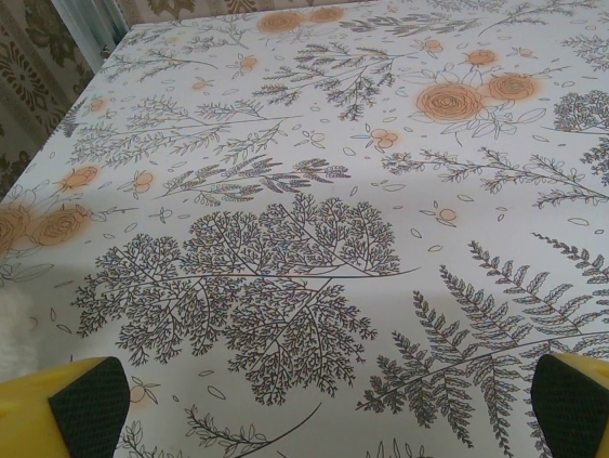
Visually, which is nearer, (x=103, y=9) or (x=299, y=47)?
(x=299, y=47)

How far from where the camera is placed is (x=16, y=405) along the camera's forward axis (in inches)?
2.87

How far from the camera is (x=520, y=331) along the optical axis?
16.3 cm

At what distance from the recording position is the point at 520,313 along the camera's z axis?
16.7cm

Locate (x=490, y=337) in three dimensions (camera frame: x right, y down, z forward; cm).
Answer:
(7.4, 4.3, 16.4)

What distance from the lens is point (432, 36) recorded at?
311 mm

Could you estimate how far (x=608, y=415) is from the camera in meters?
0.069

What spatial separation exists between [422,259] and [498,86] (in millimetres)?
144

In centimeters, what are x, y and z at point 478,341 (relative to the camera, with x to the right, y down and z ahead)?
(6.9, 4.4, 16.3)

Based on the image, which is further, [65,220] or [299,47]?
[299,47]

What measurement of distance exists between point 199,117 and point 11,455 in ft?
0.829

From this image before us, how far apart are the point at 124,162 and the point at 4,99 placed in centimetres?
16.1

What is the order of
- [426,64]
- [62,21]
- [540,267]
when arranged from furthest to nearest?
[62,21]
[426,64]
[540,267]

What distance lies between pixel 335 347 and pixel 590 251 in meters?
0.119

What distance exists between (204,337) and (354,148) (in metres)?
0.133

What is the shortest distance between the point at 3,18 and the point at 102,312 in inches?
11.51

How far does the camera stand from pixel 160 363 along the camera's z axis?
180 millimetres

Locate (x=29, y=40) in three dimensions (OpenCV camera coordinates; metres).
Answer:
(-0.239, -0.164, 0.370)

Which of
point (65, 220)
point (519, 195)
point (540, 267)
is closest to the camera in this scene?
point (540, 267)

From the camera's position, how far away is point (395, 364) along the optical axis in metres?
0.163

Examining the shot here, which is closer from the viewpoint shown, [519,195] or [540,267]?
[540,267]

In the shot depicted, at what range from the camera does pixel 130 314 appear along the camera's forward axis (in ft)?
0.650

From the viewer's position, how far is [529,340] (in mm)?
160
